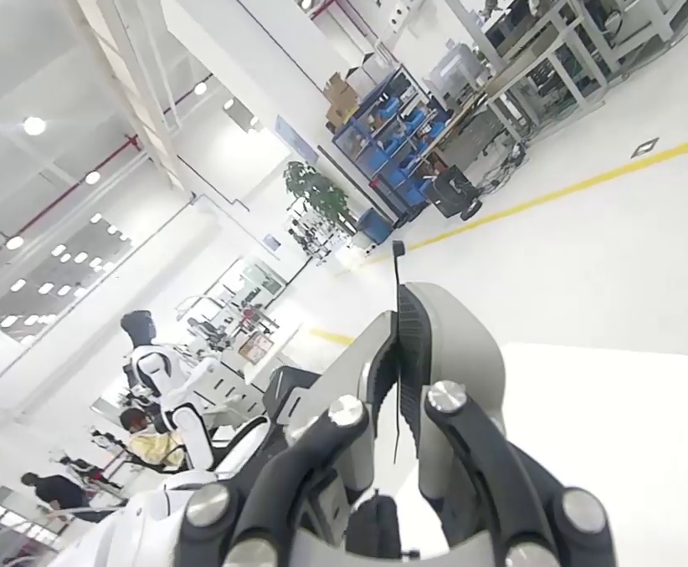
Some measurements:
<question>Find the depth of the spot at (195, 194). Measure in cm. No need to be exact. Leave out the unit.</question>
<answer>676</answer>
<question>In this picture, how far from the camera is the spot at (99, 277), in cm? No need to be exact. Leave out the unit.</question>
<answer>662</answer>
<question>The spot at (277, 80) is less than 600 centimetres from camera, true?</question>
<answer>Yes</answer>
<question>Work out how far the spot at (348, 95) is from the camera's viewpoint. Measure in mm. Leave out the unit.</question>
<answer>4200</answer>
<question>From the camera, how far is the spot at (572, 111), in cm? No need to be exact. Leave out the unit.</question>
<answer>329</answer>
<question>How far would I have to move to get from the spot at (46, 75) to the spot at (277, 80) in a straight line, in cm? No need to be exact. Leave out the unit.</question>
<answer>261</answer>
